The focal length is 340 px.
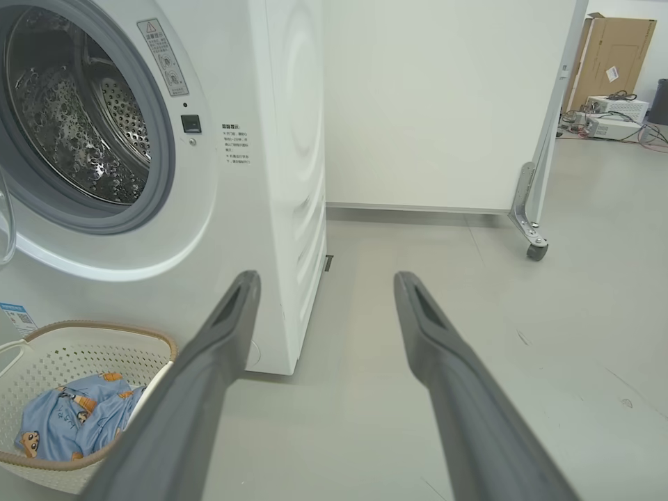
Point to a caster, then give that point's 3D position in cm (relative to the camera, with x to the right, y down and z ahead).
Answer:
(534,250), at (56.5, 0.1, 100.1)

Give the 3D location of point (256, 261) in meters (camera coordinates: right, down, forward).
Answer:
(-0.112, 0.014, 0.484)

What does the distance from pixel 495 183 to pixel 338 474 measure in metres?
0.94

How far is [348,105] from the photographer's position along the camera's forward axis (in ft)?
3.31

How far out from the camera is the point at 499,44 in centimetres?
90.8

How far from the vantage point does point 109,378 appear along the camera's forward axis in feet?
1.85

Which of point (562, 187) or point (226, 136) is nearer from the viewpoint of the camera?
point (226, 136)

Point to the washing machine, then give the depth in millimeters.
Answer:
(258,209), 443 millimeters

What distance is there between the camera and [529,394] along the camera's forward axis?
0.63 metres

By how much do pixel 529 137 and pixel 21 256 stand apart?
1.22 metres

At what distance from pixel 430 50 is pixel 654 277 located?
857 mm

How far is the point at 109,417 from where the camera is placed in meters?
0.48

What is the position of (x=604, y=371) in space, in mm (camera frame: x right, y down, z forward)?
(528, 236, 674)

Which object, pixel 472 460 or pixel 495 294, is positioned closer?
pixel 472 460

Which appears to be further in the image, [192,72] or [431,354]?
[192,72]

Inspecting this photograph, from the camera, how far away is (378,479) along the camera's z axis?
1.622 ft

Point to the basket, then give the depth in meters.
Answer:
[8, 362], 0.495 meters

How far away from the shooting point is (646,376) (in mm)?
664

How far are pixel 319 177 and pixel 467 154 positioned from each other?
19.86 inches

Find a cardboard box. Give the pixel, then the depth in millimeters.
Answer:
[616, 56], 2548 millimeters

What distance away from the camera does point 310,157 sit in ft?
2.24
